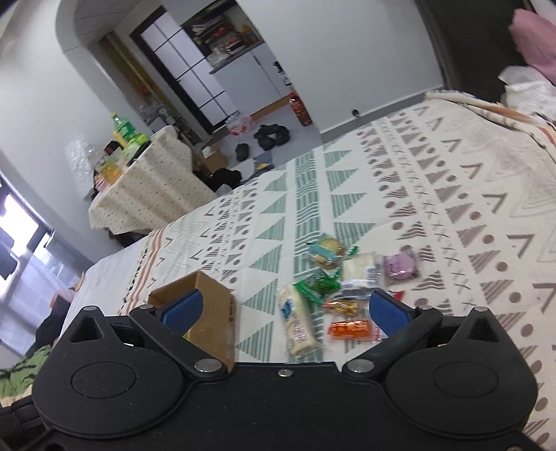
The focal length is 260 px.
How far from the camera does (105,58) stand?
85.88 inches

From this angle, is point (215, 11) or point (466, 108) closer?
point (466, 108)

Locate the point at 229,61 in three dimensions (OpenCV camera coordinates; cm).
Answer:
(-56.7, -169.5, 220.6)

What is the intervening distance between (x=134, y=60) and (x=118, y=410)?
3790 millimetres

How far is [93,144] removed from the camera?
1.517 metres

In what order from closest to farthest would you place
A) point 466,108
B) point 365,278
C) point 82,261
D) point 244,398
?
point 244,398 < point 365,278 < point 466,108 < point 82,261

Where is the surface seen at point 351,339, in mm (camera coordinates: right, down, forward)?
(85, 142, 300)

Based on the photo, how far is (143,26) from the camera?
214.5 centimetres

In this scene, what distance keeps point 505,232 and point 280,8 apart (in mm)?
1463

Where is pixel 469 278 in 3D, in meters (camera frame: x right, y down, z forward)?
(0.231, 0.063, 0.259)

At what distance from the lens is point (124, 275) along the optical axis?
0.846 meters

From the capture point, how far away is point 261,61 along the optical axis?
7.309ft

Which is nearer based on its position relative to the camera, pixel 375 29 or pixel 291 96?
pixel 375 29

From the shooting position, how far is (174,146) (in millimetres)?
1050

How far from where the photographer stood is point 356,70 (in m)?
1.283

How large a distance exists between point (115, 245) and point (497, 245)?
79.84 inches

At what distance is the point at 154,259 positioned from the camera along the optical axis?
0.793 m

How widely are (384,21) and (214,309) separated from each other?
1590mm

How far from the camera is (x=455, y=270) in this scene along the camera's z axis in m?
0.280

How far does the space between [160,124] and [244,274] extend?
2975 mm

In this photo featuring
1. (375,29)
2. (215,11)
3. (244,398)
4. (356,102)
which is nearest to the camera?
(244,398)

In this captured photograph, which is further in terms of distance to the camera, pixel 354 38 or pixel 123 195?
pixel 354 38

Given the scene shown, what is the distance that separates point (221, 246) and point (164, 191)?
51.5cm
